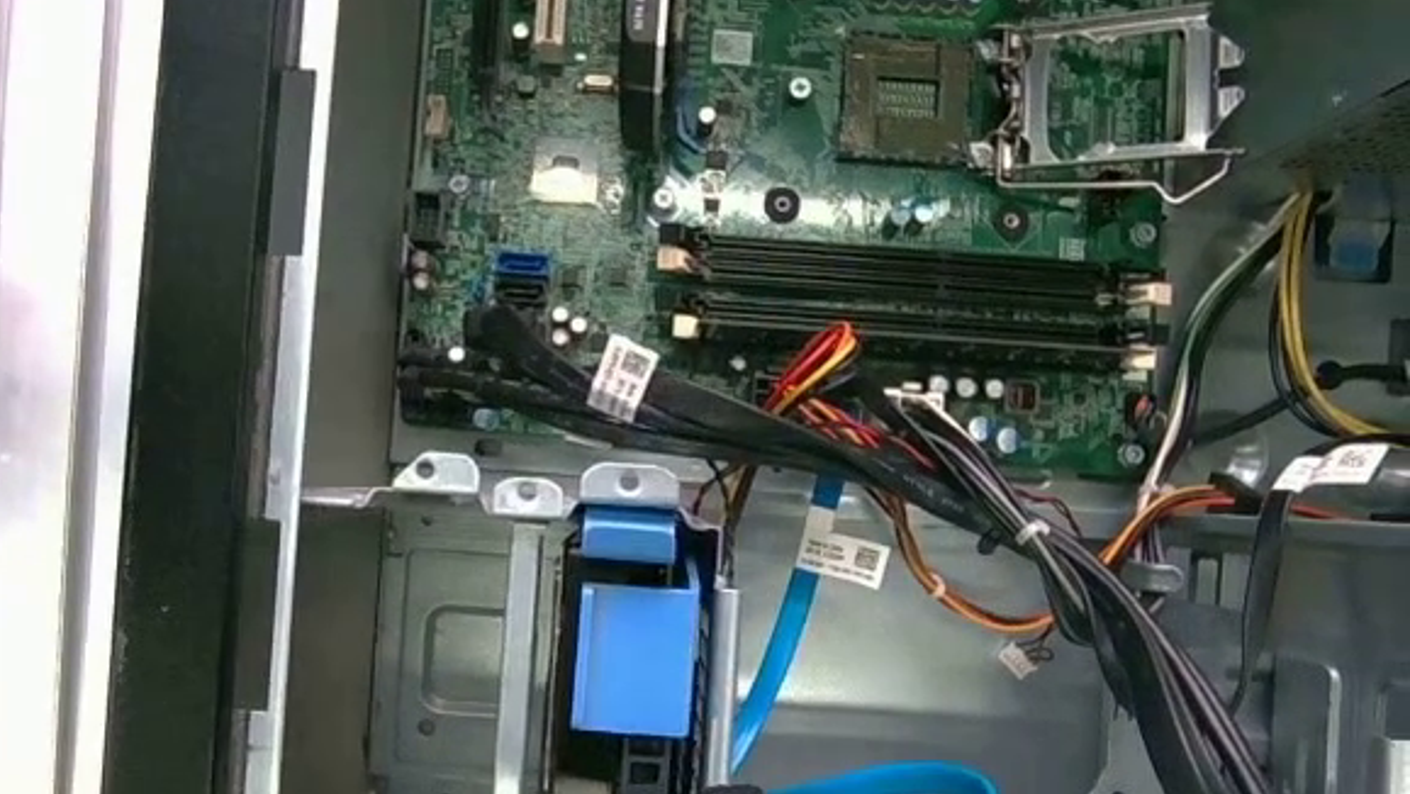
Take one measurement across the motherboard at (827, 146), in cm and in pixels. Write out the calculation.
Physical size ≈ 23.5 cm
Edge pixels: (421, 113), (1154, 173)
Size in pixels = sqrt((1154 - 421)^2 + (173 - 113)^2) = 735 px
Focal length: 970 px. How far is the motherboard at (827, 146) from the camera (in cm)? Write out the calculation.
Depth = focal length * physical size / size in pixels = 970 * 23.5 / 735 = 31.0 cm
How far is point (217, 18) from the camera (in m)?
0.157
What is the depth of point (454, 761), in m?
0.324
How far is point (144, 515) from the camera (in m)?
0.155
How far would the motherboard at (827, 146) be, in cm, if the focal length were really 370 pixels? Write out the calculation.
Depth = focal length * physical size / size in pixels = 370 * 23.5 / 735 = 11.8 cm
